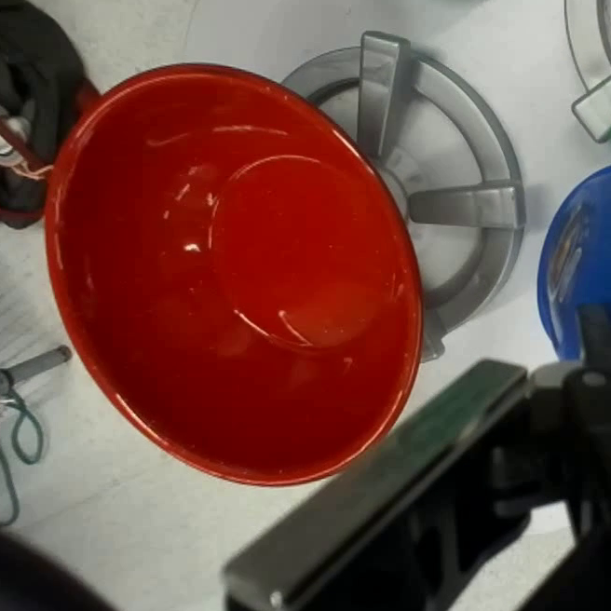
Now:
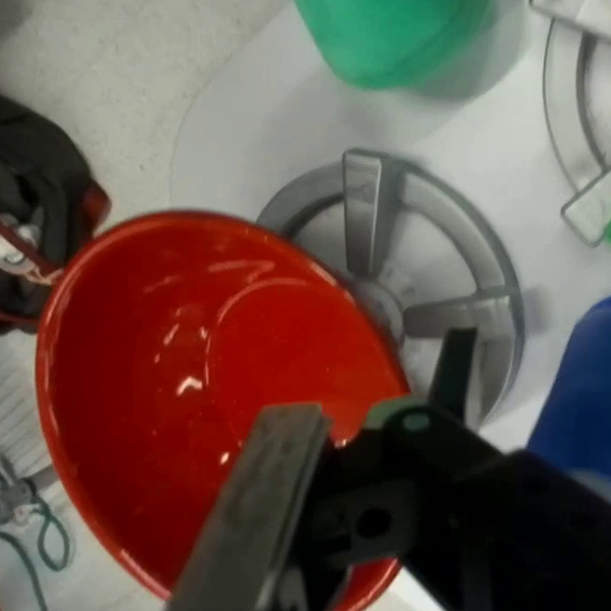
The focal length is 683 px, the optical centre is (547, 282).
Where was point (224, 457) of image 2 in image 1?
[221, 321]
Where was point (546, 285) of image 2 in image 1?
[549, 182]
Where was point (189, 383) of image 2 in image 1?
[192, 247]
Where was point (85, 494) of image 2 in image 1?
[87, 339]
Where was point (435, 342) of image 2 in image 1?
[438, 226]
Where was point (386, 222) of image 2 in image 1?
[397, 109]
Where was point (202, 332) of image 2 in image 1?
[210, 196]
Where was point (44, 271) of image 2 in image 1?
[32, 166]
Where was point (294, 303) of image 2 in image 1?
[302, 181]
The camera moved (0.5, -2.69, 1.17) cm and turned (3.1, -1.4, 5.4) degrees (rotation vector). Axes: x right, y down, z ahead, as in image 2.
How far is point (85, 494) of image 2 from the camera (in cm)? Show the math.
Same point in image 1: (87, 339)
Lens distortion: small
With the camera's turn undone = (87, 339) rotated by (-3.1, 1.4, -5.4) degrees = (116, 417)
Disparity in y = 417 − 494 = -77 px
Pixels from centre = 417 − 282 = 135 px
Depth = (focal length × move down − pixels from centre × move ahead) ÷ disparity = (683 × (-2.69) − 135 × 1.17) ÷ (-77) = (-1837.27 − 157.95) ÷ (-77) = -1995.22 ÷ (-77) = 25.9 cm
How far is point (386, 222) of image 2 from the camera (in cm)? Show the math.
Same point in image 1: (397, 109)
Lens distortion: small
With the camera's turn undone = (397, 109) rotated by (-3.1, 1.4, -5.4) degrees = (402, 162)
Disparity in y = 162 − 222 = -60 px
Pixels from centre = 162 − 282 = -120 px
Depth = (focal length × move down − pixels from centre × move ahead) ÷ disparity = (683 × (-2.69) − (-120) × 1.17) ÷ (-60) = (-1837.27 − (-140.4)) ÷ (-60) = -1696.87 ÷ (-60) = 28.3 cm
